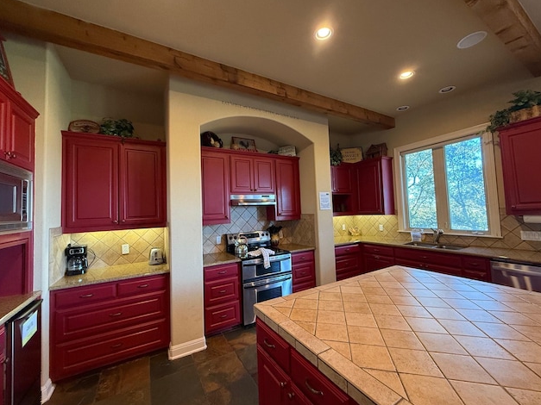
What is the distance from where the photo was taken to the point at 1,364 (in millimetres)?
1296

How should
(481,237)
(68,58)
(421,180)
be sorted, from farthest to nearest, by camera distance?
1. (421,180)
2. (481,237)
3. (68,58)

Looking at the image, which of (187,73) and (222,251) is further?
(222,251)

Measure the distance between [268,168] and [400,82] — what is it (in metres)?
2.06

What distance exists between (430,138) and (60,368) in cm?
525

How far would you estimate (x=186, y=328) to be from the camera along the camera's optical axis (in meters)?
2.40

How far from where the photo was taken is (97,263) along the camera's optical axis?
8.47ft

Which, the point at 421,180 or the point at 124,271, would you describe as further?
the point at 421,180

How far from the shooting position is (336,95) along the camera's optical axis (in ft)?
10.6

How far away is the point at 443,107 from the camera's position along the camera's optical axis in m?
3.48

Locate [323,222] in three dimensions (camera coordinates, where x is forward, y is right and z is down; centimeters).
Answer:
(354, 83, 31)

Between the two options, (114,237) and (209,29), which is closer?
(209,29)

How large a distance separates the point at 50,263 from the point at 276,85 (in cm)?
291

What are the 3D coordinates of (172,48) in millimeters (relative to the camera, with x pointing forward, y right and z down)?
(2188, -946, -1483)

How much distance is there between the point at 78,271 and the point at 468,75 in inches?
196

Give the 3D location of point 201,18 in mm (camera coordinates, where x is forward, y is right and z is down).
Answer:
(1858, -564, -1506)

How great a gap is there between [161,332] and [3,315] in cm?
131

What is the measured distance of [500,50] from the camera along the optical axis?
2.35 m

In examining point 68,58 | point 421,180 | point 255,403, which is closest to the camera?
point 255,403

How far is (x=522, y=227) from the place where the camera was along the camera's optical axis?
281 cm

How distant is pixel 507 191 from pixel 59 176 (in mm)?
4799

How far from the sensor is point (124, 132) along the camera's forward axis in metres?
2.57

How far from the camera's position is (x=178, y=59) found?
221 cm
